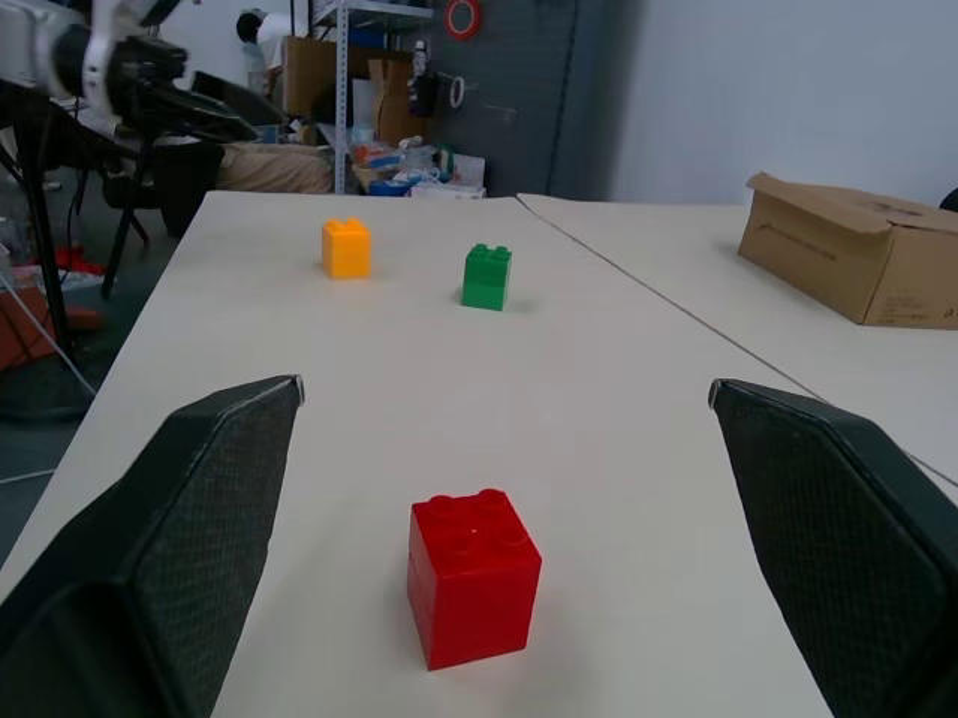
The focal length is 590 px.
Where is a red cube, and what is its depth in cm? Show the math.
Position in the image: (473, 557)
Endpoints: (456, 498), (493, 655)
Size in the image = √((493 − 456)² + (655 − 498)²) = 161 px
True size ≈ 4.8 cm
Depth = focal length × true size ÷ size in the image = 590 × 4.8 ÷ 161 = 17.6 cm
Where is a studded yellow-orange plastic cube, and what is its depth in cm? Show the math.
Position in the image: (348, 240)
Endpoints: (346, 222), (346, 278)
Size in the image = 278 − 222 = 56 px
True size ≈ 4.4 cm
Depth = focal length × true size ÷ size in the image = 590 × 4.4 ÷ 56 = 46.4 cm
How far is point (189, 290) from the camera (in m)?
0.41
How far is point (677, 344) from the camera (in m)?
0.41
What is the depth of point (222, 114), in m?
0.41
